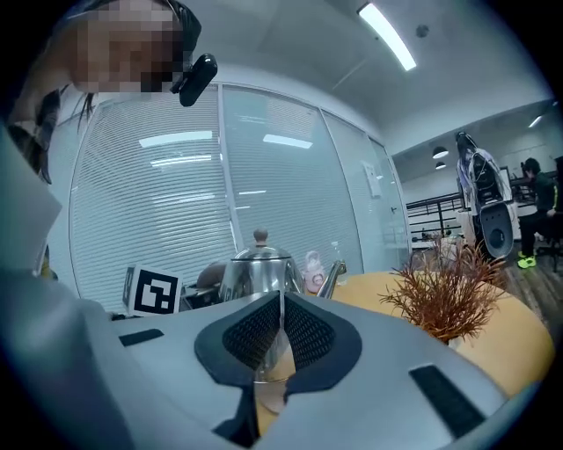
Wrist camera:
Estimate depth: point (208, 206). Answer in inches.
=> About 26.2 in
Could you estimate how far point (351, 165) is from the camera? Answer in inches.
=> About 52.2 in
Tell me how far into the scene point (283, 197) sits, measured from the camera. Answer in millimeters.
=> About 877 mm
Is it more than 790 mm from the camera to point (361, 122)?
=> Yep
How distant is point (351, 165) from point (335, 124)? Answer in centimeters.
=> About 58.4 cm
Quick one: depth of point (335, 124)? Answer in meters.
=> About 1.339 m
